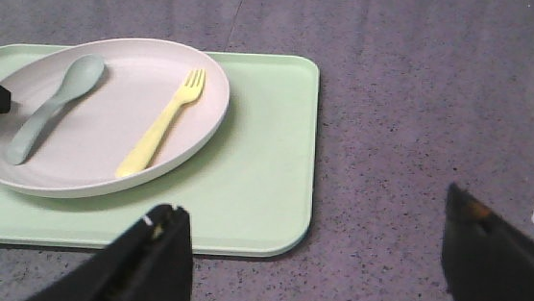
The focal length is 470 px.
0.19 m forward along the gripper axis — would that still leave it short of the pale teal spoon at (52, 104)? Yes
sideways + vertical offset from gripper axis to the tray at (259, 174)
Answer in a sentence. The gripper should go 4.3 cm to the left and 12.5 cm down.
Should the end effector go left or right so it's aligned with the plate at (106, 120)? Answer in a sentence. To center on the plate at (106, 120), the arm must translate left.
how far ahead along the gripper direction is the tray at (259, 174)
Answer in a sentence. The fingertips would draw level with the tray at (259, 174) after a forward move of 25.5 cm.
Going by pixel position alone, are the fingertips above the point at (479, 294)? Yes.
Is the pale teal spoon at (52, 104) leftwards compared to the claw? Yes
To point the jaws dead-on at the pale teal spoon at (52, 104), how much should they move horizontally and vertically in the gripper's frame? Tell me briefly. It's 24.6 cm to the left and 8.9 cm down.
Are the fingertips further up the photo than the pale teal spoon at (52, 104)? No.
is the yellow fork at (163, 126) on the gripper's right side No
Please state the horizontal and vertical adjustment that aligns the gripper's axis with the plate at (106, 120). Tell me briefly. It's 19.5 cm to the left and 10.3 cm down.
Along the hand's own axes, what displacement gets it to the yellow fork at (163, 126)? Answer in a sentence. The gripper should go 13.4 cm to the left, 10.0 cm down and 29.9 cm forward.
